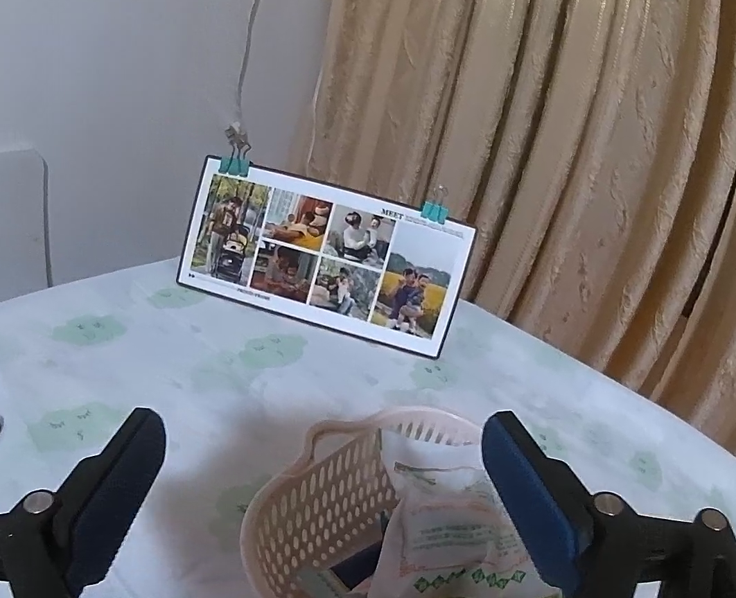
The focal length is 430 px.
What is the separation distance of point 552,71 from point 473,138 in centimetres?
23.6

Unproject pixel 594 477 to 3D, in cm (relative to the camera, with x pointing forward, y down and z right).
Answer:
(33.1, 16.3, 21.3)

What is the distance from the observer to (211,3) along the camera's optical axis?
725 mm

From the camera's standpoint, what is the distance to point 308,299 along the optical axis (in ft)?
1.414

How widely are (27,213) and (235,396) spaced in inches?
26.01

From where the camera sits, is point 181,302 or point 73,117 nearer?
point 181,302

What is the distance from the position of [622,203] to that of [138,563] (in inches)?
38.24

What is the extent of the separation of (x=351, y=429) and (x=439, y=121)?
2.750 feet

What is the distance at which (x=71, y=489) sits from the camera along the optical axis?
0.059m

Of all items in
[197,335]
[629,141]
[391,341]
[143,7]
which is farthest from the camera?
[629,141]

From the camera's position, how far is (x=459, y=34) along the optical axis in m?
0.799

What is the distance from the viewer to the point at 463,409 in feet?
1.243

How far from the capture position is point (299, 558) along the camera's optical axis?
0.533ft

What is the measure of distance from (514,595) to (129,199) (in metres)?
0.944

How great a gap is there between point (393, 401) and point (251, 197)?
0.800 feet

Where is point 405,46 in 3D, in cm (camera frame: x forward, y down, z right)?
(92.9, -62.7, 10.7)

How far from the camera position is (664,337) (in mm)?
725

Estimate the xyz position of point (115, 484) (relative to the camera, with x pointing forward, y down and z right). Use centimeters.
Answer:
(6.8, 3.8, -4.9)

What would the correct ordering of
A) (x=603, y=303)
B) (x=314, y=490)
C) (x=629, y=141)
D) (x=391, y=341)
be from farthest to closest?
(x=603, y=303)
(x=629, y=141)
(x=391, y=341)
(x=314, y=490)

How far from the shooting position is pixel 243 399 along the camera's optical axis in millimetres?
310

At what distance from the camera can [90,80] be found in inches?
23.92

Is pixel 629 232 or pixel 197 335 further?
pixel 629 232
